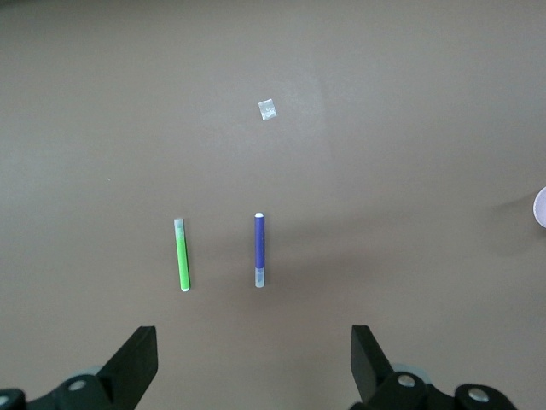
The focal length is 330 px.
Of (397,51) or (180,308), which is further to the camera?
(180,308)

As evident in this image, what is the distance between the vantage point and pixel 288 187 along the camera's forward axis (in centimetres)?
56.8

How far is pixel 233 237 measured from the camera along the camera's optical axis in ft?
1.924

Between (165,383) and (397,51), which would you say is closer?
(397,51)

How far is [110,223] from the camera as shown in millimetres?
596

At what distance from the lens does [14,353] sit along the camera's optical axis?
645mm

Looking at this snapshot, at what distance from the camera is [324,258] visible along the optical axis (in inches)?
22.93

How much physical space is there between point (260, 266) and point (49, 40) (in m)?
0.528

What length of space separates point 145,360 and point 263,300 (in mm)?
475

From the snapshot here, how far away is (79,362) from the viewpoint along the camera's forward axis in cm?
64.1

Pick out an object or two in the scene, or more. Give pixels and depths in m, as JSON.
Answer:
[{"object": "small pale scrap", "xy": [268, 110], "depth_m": 0.551}]

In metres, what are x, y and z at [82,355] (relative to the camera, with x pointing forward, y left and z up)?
(0.638, 0.377, -0.286)

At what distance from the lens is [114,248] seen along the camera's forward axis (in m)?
0.602

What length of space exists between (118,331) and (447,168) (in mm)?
665

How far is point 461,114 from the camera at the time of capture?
53.5cm

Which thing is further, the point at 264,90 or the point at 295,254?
the point at 295,254

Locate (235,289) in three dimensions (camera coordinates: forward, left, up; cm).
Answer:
(60.0, 7.4, -14.7)

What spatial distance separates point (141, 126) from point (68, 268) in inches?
11.82
